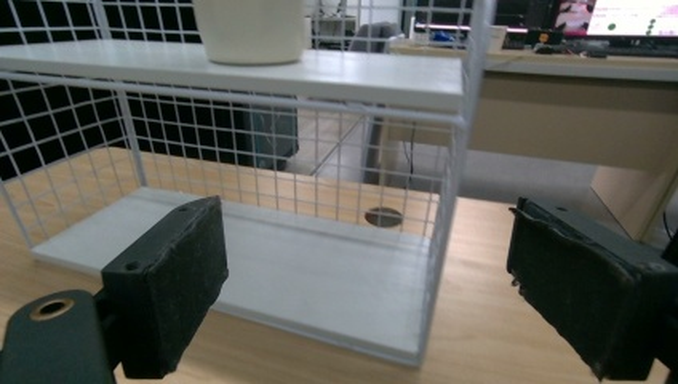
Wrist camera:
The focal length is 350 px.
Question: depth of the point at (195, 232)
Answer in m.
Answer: 0.081m

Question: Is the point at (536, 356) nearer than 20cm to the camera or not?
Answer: No

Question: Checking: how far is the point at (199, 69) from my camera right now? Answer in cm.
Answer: 21.8cm

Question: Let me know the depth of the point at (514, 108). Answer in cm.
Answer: 146.4cm

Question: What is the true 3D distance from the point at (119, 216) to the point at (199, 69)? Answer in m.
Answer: 0.294m

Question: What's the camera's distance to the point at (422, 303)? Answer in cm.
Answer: 30.7cm

